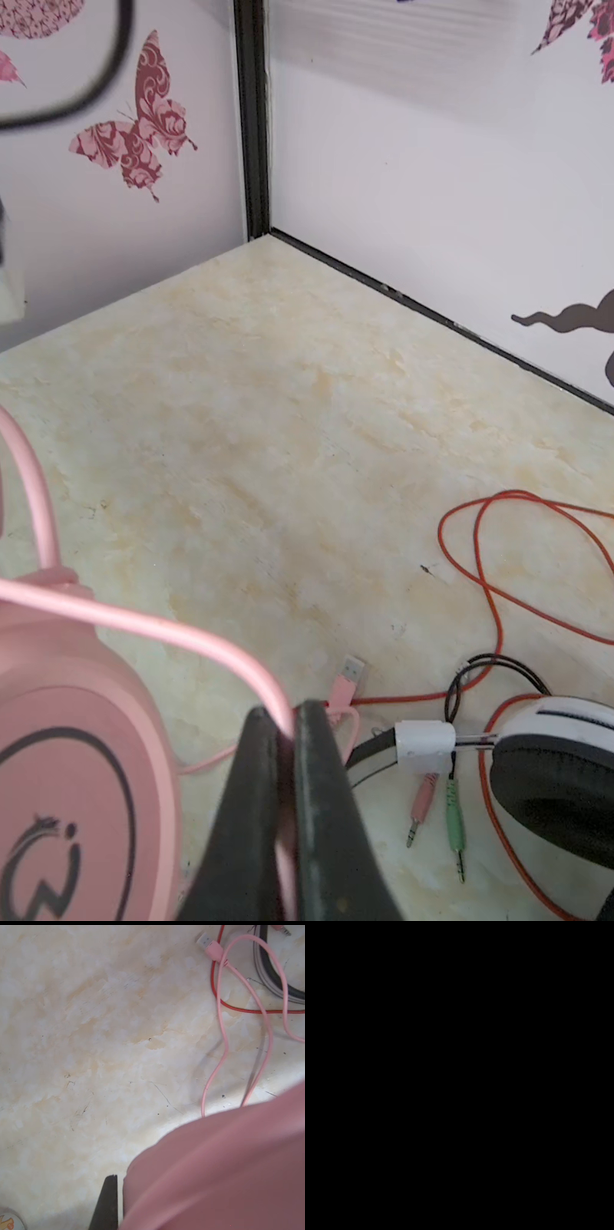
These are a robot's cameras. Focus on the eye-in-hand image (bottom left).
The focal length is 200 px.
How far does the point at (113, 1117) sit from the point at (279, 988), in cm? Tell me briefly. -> Estimated: 26.7 cm.
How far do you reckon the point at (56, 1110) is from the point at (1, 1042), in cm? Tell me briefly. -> 14.9 cm or so.
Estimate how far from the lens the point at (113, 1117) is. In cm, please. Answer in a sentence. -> Its depth is about 31.1 cm.
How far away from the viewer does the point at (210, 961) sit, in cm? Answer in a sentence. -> It's about 28.4 cm away.
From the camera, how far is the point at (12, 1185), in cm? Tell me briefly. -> Depth: 33.3 cm.
